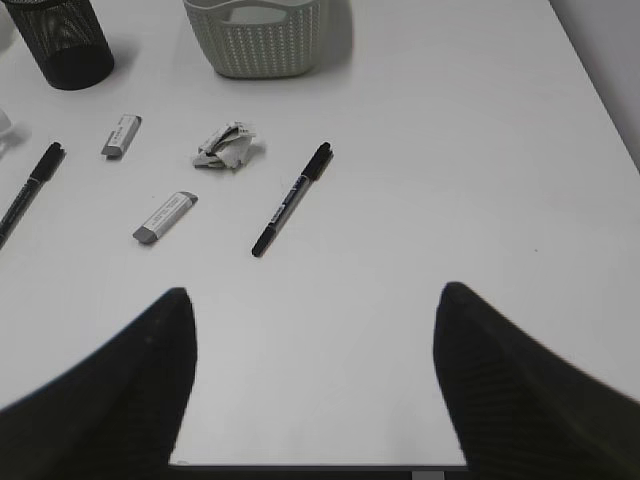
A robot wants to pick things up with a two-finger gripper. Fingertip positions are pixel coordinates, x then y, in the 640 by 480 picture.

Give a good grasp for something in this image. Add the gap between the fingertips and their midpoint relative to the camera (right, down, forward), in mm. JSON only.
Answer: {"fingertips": [[185, 166], [270, 142]], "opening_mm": 82, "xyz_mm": [-88, -64, 465]}

